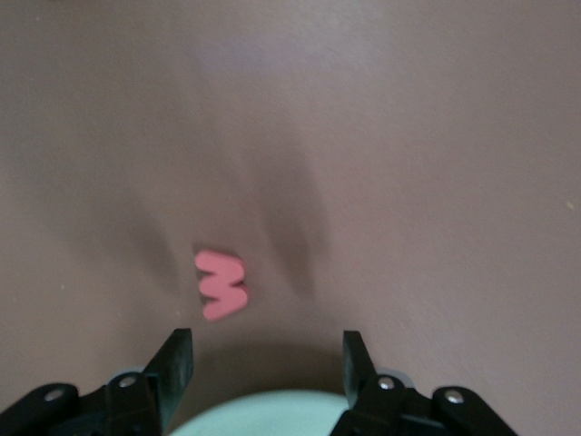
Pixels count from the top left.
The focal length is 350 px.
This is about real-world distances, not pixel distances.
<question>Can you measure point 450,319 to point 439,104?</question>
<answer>11.3 centimetres</answer>
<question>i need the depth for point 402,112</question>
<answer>17.2 centimetres from the camera.</answer>
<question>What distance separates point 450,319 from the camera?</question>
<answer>The depth is 19.1 centimetres.</answer>
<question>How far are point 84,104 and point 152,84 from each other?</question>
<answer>Roughly 3.5 centimetres.</answer>
